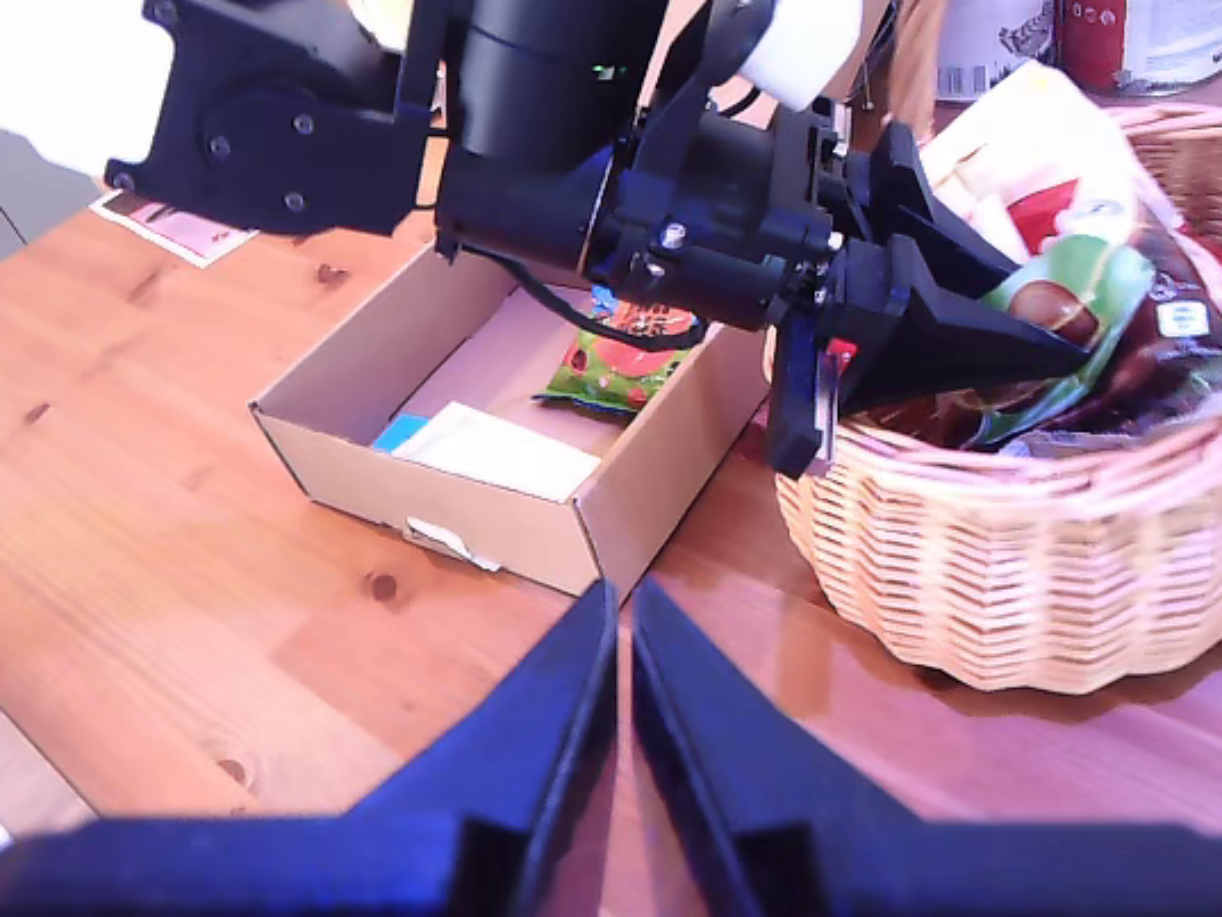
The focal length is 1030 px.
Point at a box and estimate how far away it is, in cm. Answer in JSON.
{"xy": [447, 333], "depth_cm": 59.1}
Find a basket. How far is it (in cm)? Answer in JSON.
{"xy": [1063, 576], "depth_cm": 30.2}
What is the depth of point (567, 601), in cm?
44.8
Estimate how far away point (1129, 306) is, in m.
0.30
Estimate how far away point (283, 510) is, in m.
0.54
